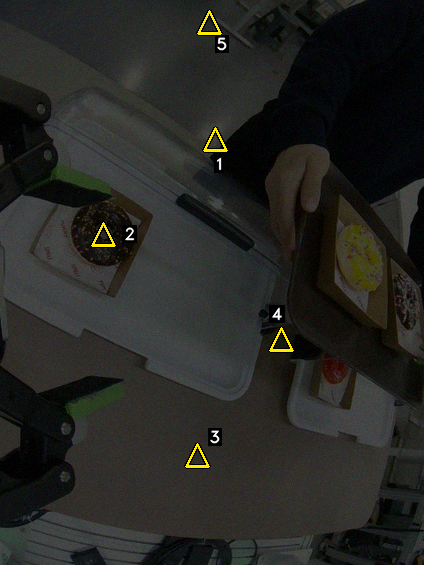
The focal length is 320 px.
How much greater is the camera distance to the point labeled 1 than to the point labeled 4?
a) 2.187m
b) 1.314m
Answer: b)
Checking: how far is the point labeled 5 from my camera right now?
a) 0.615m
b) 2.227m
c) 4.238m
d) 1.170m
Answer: b)
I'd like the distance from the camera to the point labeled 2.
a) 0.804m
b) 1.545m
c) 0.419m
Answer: c)
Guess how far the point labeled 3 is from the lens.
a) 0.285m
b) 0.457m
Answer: b)
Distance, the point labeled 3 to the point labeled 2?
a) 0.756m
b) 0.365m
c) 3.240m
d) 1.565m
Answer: b)
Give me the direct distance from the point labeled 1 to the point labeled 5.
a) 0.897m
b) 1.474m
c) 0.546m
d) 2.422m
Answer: b)
